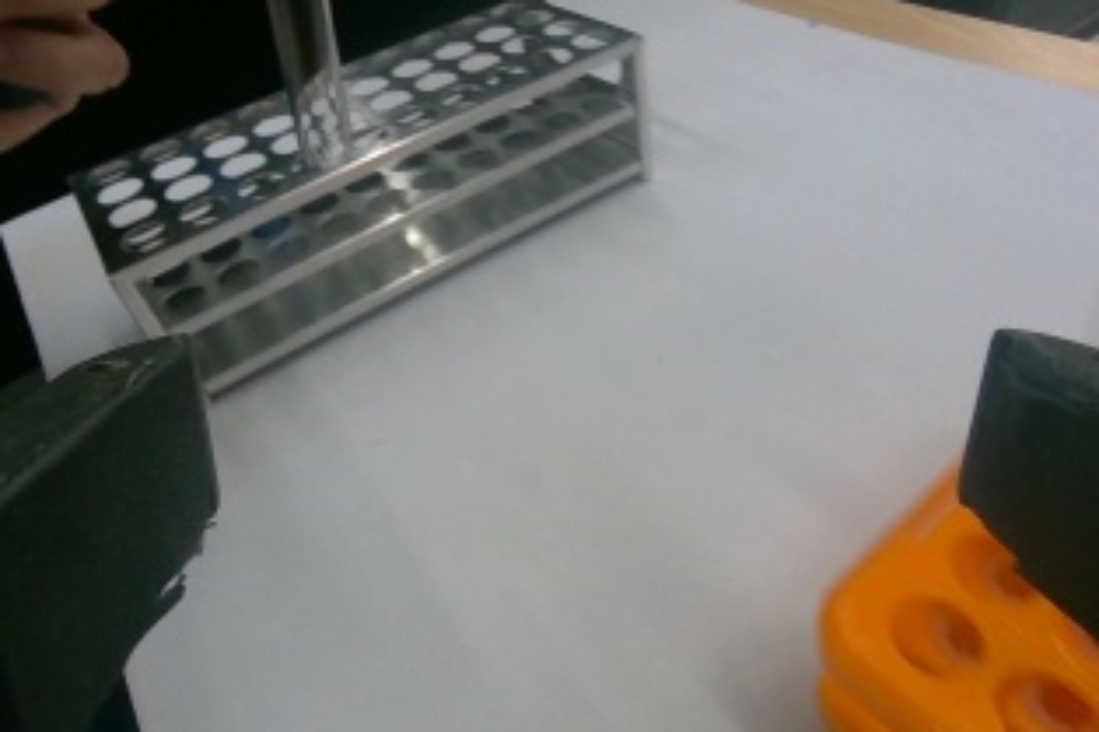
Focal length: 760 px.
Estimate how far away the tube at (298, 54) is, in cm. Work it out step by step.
Actual size ~ 2.5 cm
Endpoints: (276, 59), (338, 46)
Apparent size = sqrt((338 - 276)**2 + (59 - 46)**2) = 63 px
Depth = focal length * actual size / apparent size = 760 * 2.5 / 63 = 30.2 cm
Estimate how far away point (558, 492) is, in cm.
25.9
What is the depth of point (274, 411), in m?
0.31
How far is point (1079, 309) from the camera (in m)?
0.28
